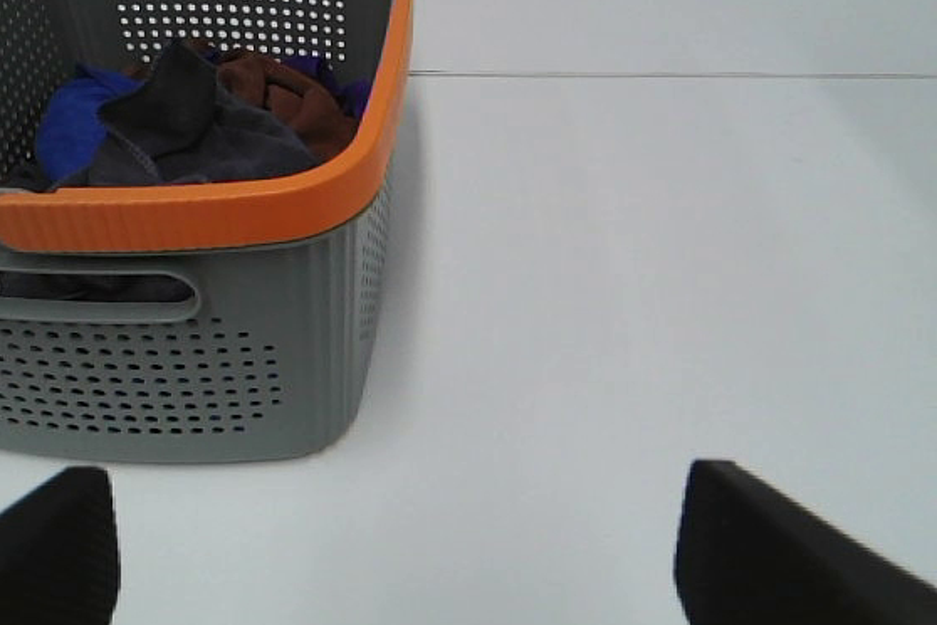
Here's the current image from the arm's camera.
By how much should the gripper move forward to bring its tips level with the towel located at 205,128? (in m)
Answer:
Still 0.413 meters.
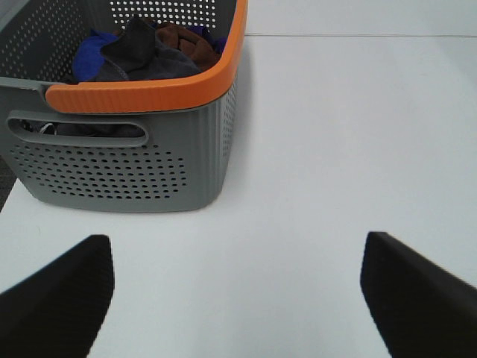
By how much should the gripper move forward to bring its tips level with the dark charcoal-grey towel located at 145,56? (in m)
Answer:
Still 0.388 meters.
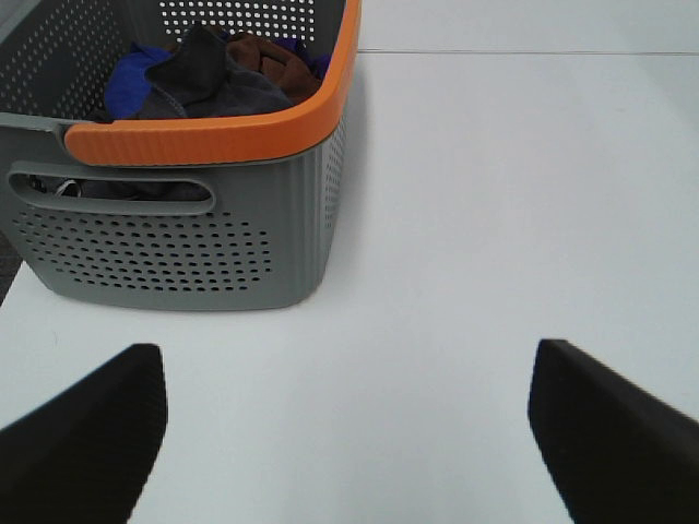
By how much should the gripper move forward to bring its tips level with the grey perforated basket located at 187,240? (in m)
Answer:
Still 0.232 meters.
